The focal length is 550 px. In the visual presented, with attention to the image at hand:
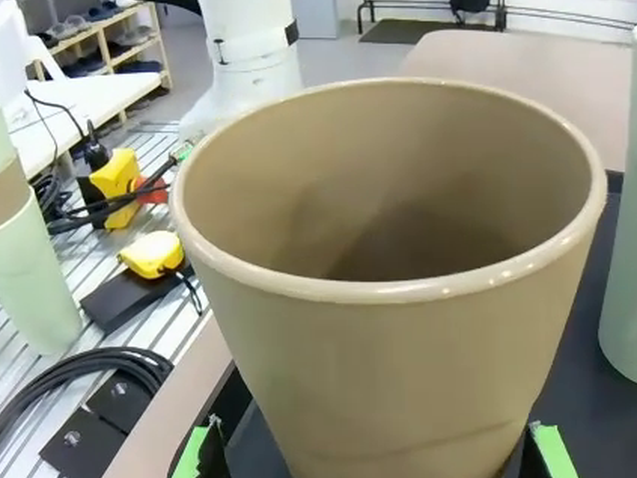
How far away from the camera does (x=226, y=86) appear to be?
2.116 feet

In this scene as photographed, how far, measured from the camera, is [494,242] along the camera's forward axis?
139 millimetres

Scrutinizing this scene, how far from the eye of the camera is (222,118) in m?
0.661

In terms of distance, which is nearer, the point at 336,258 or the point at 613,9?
the point at 336,258

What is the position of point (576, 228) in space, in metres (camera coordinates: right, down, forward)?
(0.040, -0.002, 0.078)

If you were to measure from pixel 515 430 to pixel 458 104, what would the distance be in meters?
0.079

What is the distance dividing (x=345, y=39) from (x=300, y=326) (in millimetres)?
3878

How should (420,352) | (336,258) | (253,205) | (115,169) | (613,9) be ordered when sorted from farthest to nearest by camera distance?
(613,9)
(115,169)
(336,258)
(253,205)
(420,352)

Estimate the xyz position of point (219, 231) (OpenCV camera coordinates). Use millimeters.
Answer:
(-23, -2, 121)

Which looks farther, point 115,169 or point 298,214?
point 115,169

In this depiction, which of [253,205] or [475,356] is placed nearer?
[475,356]

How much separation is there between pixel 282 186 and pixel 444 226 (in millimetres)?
47

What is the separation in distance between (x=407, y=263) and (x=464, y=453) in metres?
0.071

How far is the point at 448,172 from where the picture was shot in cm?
14.1

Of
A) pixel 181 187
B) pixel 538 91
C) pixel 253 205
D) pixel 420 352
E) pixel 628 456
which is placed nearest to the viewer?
pixel 420 352

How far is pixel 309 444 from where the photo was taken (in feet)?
0.354

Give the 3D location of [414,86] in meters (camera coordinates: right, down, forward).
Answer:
(0.024, -0.039, 0.133)

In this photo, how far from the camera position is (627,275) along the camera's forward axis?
0.208m

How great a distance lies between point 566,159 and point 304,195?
0.070 meters

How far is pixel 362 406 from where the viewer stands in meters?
0.088

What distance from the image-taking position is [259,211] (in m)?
0.138

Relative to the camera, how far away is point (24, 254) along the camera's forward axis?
44.1cm

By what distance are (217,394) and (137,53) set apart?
131.71 inches
